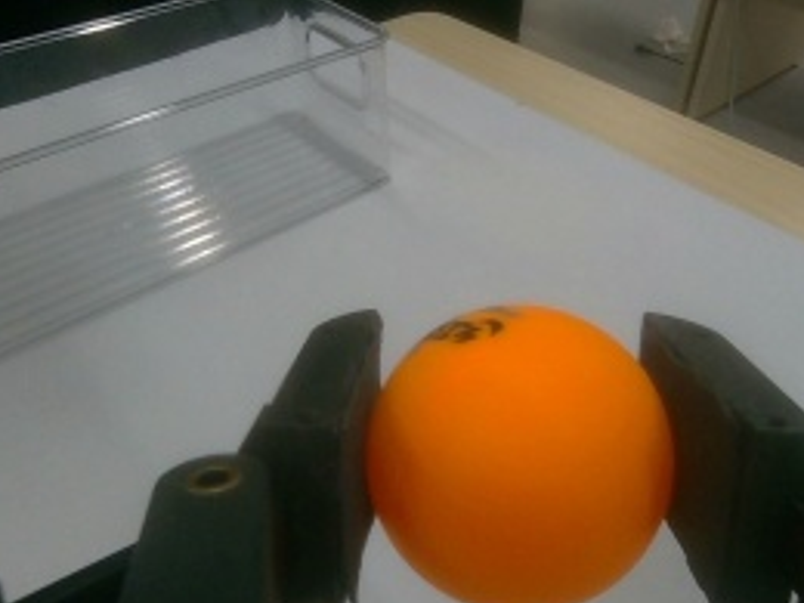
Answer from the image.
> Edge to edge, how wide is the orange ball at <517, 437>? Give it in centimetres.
3.5 cm.
